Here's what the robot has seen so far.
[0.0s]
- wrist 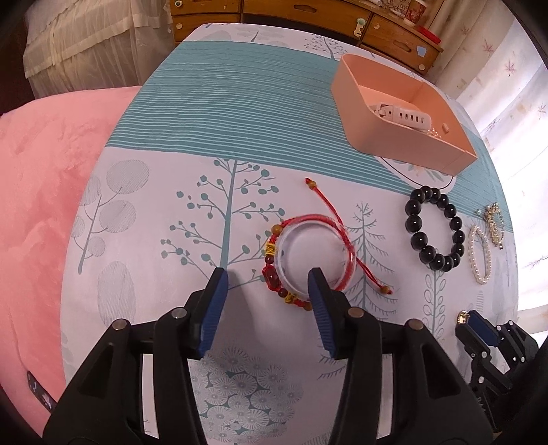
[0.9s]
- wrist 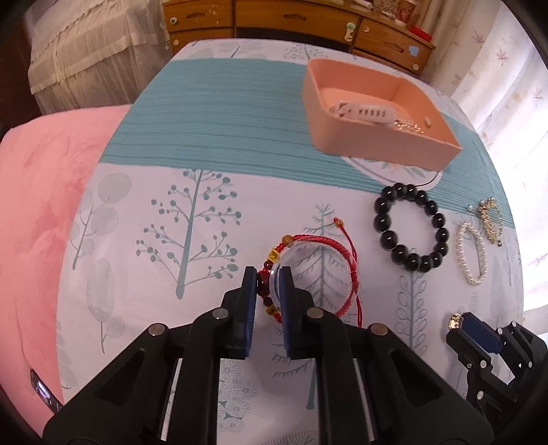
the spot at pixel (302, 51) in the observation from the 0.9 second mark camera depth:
29.4 centimetres
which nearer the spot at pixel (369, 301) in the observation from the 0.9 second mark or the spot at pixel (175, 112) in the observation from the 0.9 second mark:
the spot at pixel (369, 301) in the observation from the 0.9 second mark
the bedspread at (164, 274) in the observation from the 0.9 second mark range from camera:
13.6 centimetres
